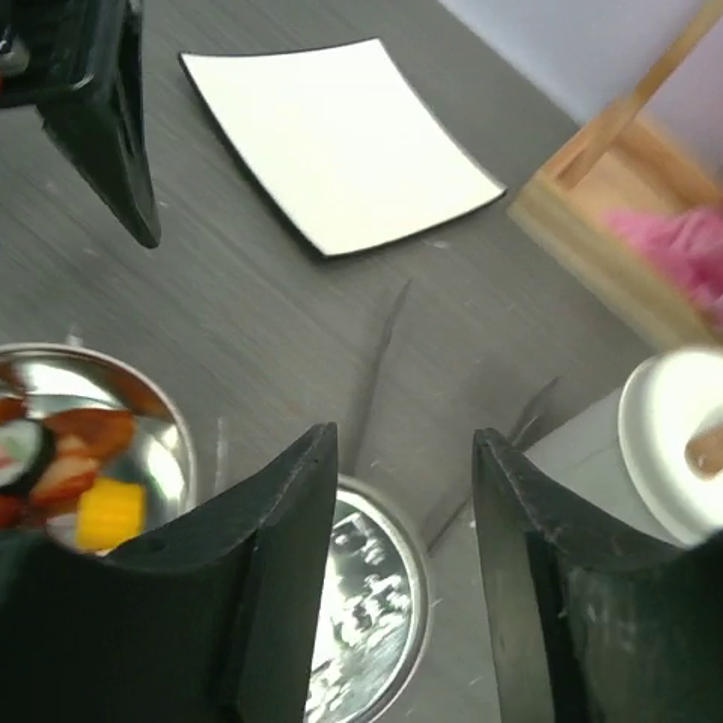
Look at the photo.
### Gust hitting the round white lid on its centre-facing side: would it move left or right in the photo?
right

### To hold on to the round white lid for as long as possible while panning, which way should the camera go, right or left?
right

